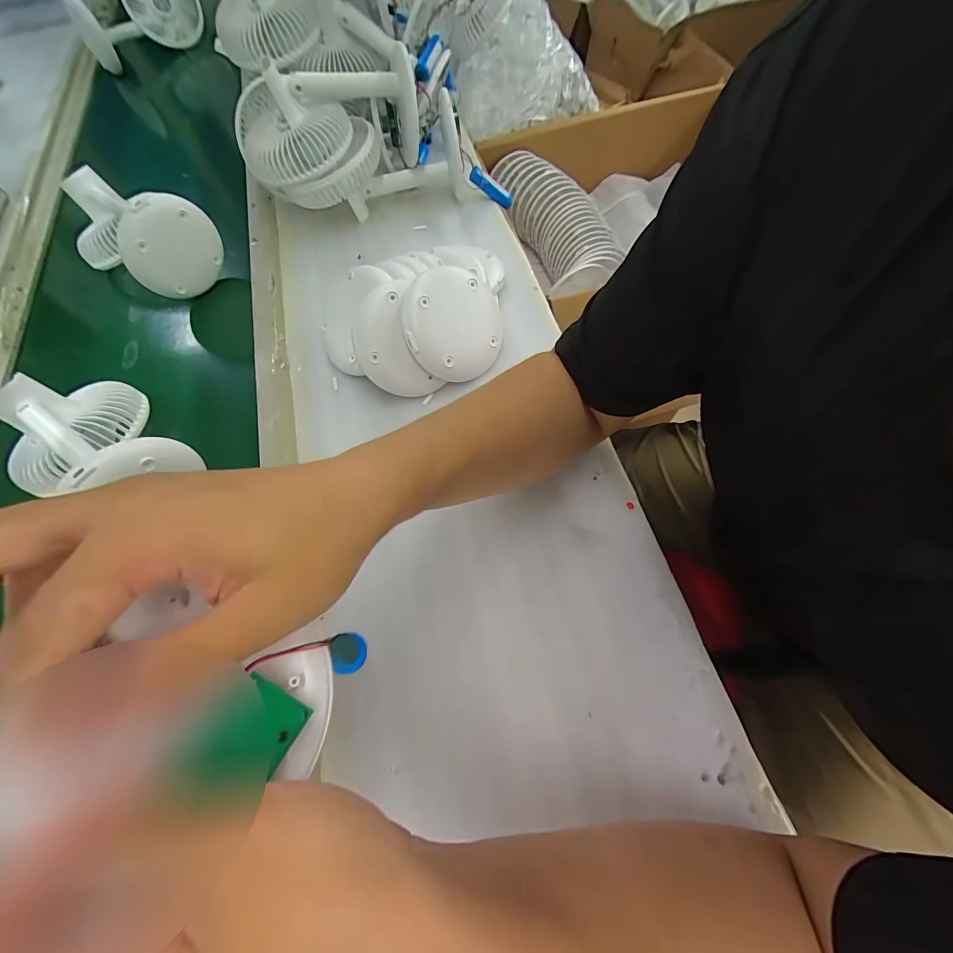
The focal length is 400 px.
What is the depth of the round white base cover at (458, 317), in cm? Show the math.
Opposite edges: (451, 265), (452, 383)
Actual span ≈ 11.7 cm
Span in the image = √((452 − 451)² + (383 − 265)²) = 118 px
Distance from the camera = focal length × actual span ÷ span in the image = 400 × 11.7 ÷ 118 = 39.7 cm
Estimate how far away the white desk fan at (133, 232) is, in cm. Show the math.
Opposite edges: (61, 187), (224, 254)
Actual span ≈ 21.8 cm
Span in the image = √((224 − 61)² + (254 − 187)²) = 176 px
Distance from the camera = focal length × actual span ÷ span in the image = 400 × 21.8 ÷ 176 = 49.5 cm
